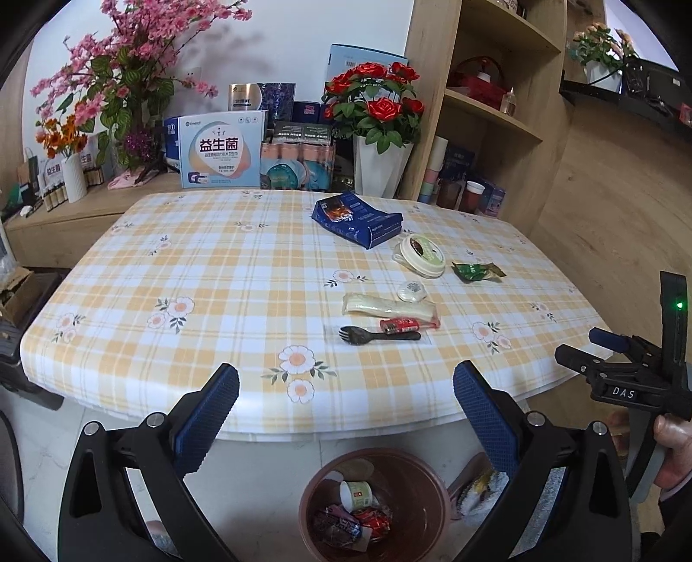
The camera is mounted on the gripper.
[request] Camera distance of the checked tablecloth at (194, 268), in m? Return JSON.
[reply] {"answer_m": 0.366}
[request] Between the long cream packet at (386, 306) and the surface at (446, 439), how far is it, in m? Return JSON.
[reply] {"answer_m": 0.620}
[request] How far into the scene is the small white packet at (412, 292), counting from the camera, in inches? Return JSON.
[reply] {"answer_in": 14.9}
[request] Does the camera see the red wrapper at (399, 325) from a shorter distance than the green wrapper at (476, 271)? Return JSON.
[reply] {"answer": true}
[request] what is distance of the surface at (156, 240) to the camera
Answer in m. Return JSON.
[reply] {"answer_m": 0.408}
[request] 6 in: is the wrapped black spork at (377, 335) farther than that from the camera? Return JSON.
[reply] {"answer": true}
